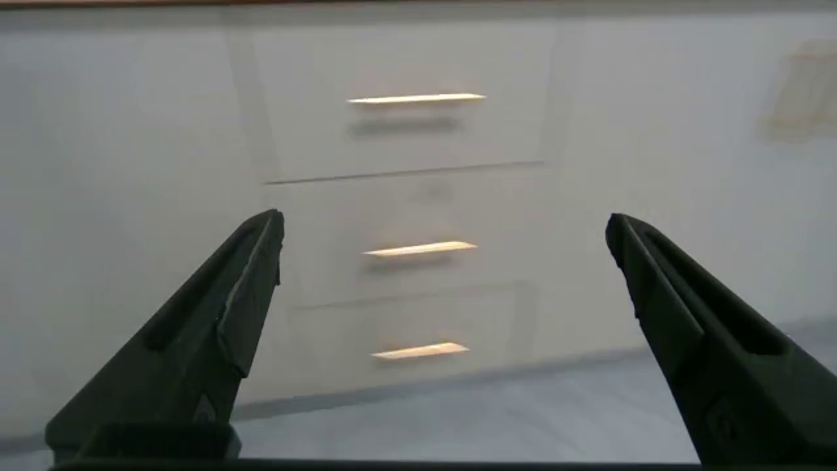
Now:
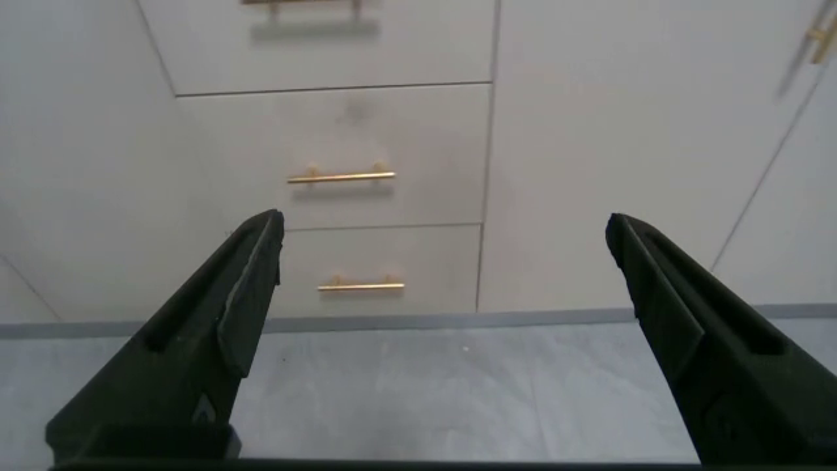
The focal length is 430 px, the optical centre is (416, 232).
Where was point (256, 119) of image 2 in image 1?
[346, 203]
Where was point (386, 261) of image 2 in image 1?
[441, 322]
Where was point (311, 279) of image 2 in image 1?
[368, 348]
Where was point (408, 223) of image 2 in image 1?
[465, 285]
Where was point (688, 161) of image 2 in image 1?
[686, 213]
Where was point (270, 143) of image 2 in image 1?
[354, 223]
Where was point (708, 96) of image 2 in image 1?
[699, 162]
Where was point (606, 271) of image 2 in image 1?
[623, 311]
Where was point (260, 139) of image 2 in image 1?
[346, 220]
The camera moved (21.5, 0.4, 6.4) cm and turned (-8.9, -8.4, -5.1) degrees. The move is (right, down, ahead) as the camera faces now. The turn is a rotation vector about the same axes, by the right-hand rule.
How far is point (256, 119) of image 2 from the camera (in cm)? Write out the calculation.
In image 1: (346, 203)
Lens distortion: small
Corrected for the turn = (346, 203) rotated by (8.9, 8.4, 5.1) degrees = (415, 132)
Disparity in x = 415 - 256 = 159 px
Pixels from centre = 415 - 416 = -1 px
Depth = (focal length * move right - pixels from centre * move ahead) / disparity = (430 * 21.5 - (-1) * 6.4) / 159 = (9245 - (-6.4)) / 159 = 9251.4 / 159 = 58.2 cm
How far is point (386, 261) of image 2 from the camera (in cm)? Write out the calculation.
In image 1: (441, 322)
Lens distortion: small
Corrected for the turn = (441, 322) rotated by (8.9, 8.4, 5.1) degrees = (499, 260)
Disparity in x = 499 - 386 = 113 px
Pixels from centre = 499 - 416 = 83 px
Depth = (focal length * move right - pixels from centre * move ahead) / disparity = (430 * 21.5 - 83 * 6.4) / 113 = (9245 - 531.2) / 113 = 8713.8 / 113 = 77.1 cm
